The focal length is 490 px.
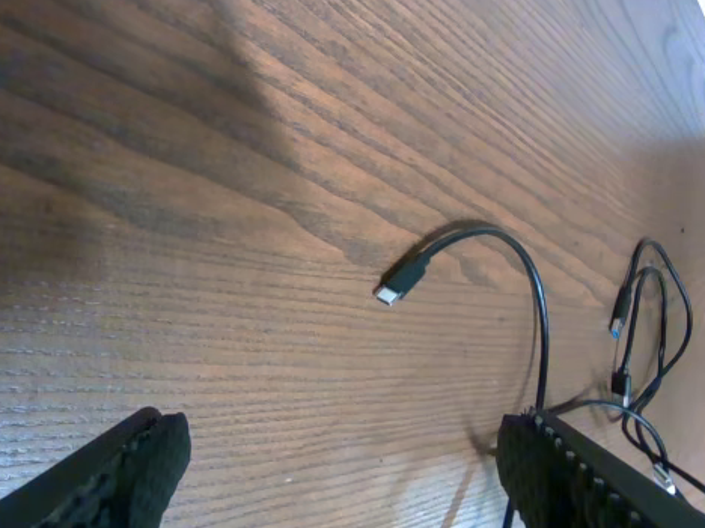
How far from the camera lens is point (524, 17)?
0.915 feet

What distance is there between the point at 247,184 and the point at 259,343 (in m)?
0.054

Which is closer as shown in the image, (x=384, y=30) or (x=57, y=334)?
(x=57, y=334)

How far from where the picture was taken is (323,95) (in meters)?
0.181

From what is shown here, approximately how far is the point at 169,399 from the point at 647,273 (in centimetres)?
46.7

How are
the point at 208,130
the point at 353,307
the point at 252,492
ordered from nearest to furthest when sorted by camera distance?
1. the point at 208,130
2. the point at 252,492
3. the point at 353,307

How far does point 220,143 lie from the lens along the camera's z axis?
153mm

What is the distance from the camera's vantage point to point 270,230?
0.168 m

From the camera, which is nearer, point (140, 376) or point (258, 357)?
point (140, 376)

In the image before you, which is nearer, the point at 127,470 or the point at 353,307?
the point at 127,470

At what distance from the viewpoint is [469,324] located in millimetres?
260

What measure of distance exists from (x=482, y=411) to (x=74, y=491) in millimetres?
245

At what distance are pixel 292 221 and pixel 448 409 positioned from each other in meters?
0.138

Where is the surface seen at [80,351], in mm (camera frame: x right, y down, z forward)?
(-73, 23, 129)

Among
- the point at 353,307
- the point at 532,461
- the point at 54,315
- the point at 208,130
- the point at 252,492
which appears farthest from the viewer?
the point at 353,307

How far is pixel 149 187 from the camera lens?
0.139 m

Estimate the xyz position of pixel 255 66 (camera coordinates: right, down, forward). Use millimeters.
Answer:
(-32, -65, 160)

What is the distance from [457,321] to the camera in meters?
0.251

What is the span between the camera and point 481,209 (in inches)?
10.26

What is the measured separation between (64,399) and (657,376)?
22.04 inches

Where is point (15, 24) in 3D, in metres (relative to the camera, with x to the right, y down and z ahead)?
(-0.080, -0.057, 0.114)

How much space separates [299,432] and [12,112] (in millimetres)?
135

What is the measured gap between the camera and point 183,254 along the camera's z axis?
14.6 cm
